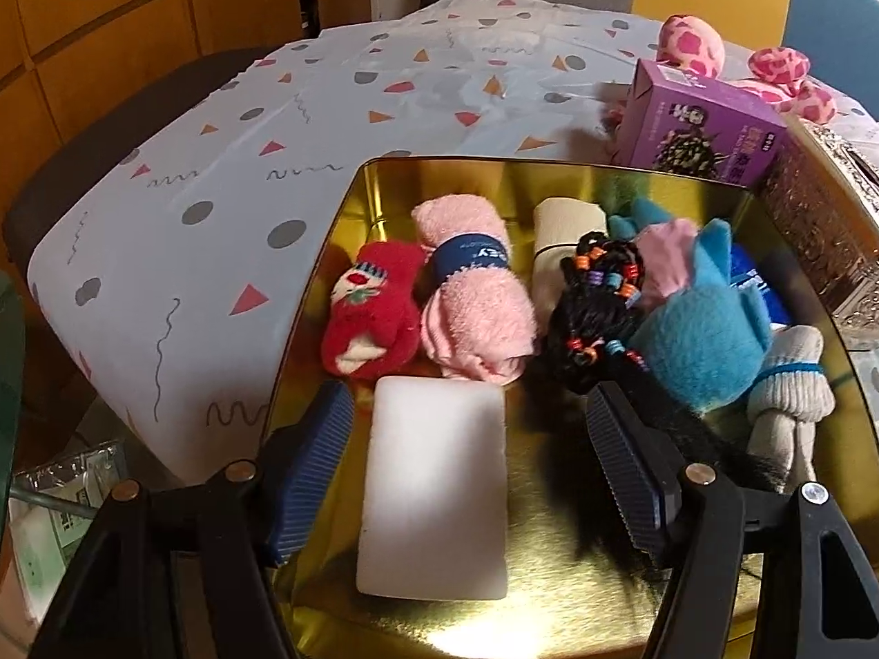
To shift a digital zoom from framing the white sponge block located at (x=435, y=486) to framing the blue plush, which horizontal direction must the view pan in the image, right or left?
A: left
B: right
B

If the picture were rotated 90 degrees to the right, would the blue plush sit above or below the cream roll?
A: above
B: below
B

Which edge of the photo, left or right, is the grey sock located at (x=787, y=393) farther from?
A: left
B: right
A

Which direction should the white sponge block located at (x=435, y=486) be nudged, right or left, to bring it sideways toward the grey sock located at (x=787, y=393) in the picture?
A: left
B: right
B

In image coordinates where y increases downward, which object has the bigger y value: the white sponge block located at (x=435, y=486) or the black beaded braid?
A: the white sponge block
B: the black beaded braid
A

Should a planner that only sees the right half of the picture be able to grasp the purple carton located at (x=701, y=130)?
A: yes
B: no
A

